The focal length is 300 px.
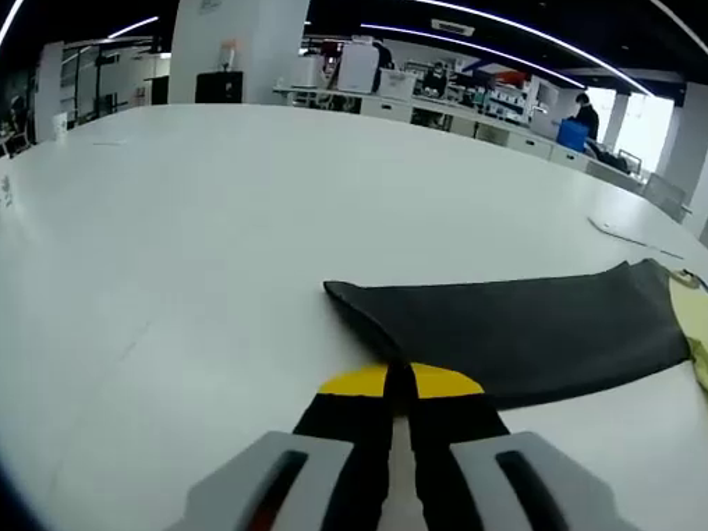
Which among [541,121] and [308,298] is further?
[541,121]

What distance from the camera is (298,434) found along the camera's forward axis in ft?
0.234

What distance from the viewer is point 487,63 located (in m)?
4.728

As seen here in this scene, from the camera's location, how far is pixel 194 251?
197 millimetres

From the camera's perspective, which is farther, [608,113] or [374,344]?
[608,113]

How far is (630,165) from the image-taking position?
2.639m

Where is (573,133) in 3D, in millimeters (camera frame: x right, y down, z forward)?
(1886, -1140, 1837)

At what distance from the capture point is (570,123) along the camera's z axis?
6.004ft

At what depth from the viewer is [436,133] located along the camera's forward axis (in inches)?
30.71

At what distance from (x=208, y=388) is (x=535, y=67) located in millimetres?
7328

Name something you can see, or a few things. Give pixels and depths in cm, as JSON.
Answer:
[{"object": "white pillar", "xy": [237, 11], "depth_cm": 157.1}, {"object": "dark grey sleeve", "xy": [523, 325], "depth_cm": 16.3}]

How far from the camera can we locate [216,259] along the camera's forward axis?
0.193m

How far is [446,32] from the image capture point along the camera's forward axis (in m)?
4.525

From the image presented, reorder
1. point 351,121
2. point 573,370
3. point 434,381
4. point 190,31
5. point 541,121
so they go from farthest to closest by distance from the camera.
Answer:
point 541,121
point 190,31
point 351,121
point 573,370
point 434,381

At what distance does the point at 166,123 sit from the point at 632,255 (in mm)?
1050

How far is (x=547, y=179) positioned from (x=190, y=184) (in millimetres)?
697

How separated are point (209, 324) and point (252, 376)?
43 millimetres

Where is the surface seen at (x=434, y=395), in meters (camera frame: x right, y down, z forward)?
(0.025, 0.044, 0.089)
